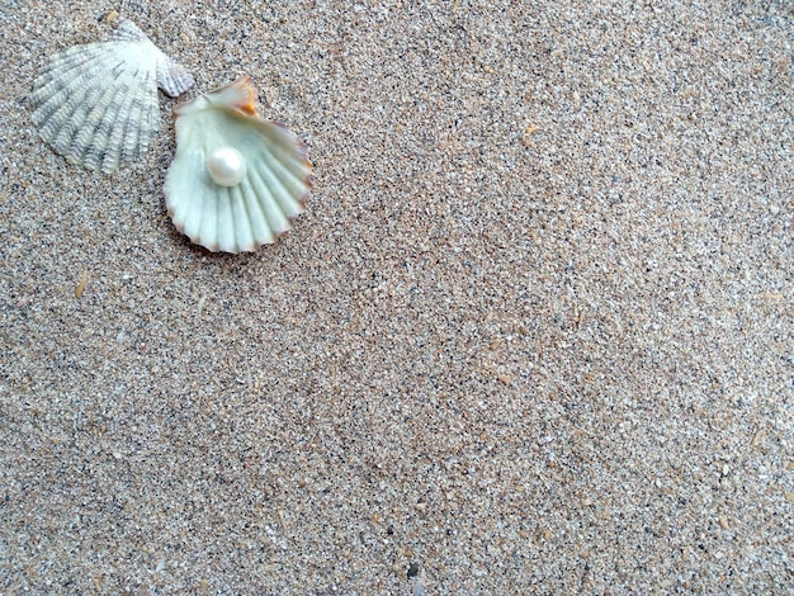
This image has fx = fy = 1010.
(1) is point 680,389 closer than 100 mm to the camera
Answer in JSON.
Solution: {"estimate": false}
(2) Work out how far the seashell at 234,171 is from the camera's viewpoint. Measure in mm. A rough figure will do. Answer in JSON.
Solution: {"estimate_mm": 229}
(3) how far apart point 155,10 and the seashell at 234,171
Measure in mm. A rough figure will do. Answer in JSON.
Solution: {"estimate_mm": 45}
